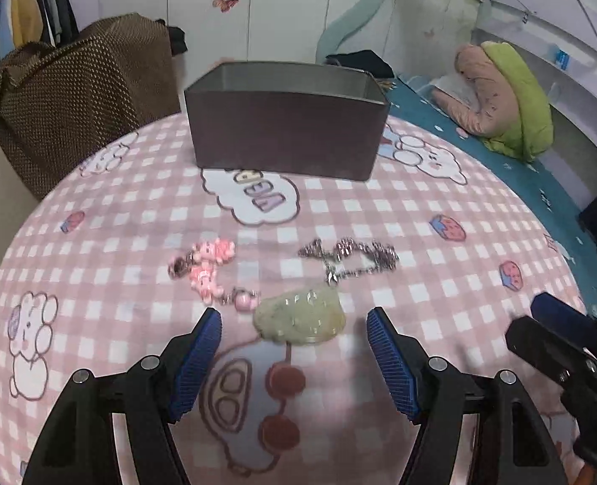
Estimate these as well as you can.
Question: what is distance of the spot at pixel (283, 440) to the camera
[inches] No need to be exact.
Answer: approx. 4 in

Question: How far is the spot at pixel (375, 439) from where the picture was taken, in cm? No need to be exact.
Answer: approx. 9 cm

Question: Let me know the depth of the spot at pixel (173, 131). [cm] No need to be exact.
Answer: approx. 24 cm

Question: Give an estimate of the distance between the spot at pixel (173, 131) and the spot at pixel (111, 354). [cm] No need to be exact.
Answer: approx. 23 cm

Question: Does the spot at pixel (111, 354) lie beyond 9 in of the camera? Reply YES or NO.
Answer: NO

